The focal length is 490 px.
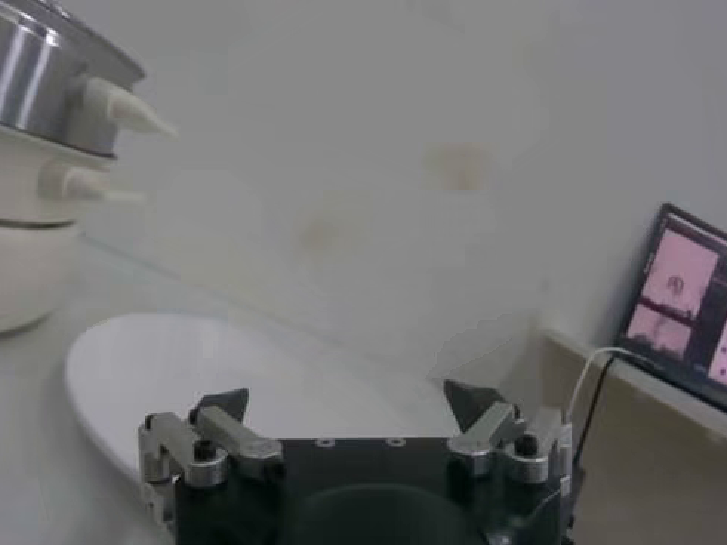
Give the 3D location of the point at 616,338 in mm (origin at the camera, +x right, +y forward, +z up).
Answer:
(404, 811, -106)

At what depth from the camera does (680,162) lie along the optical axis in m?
0.840

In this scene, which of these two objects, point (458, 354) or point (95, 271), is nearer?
point (95, 271)

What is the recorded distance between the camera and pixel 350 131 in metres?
0.720

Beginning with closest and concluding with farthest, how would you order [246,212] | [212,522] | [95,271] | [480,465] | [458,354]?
[212,522] → [480,465] → [95,271] → [246,212] → [458,354]

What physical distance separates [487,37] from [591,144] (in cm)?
23.6

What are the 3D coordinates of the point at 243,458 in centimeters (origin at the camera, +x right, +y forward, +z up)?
(-3.6, 14.2, -5.5)

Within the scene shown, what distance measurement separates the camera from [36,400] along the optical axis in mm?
286

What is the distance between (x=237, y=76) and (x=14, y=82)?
450mm

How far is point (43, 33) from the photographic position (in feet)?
0.877

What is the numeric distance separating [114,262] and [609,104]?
779 millimetres

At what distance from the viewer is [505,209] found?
2.580 ft

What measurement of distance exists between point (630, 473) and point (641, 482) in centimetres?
3.2

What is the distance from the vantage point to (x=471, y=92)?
2.460ft

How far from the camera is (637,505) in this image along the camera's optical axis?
2.987 ft

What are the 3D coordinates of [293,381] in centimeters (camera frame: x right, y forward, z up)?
(-7.2, 49.2, -11.1)

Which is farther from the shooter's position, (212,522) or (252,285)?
(252,285)

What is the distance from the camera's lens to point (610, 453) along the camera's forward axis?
2.891ft

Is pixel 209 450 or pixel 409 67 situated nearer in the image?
pixel 209 450

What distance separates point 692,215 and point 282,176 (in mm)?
686

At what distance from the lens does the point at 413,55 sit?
0.725 m

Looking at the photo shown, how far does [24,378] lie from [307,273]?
1.505 feet

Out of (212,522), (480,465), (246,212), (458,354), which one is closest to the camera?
(212,522)
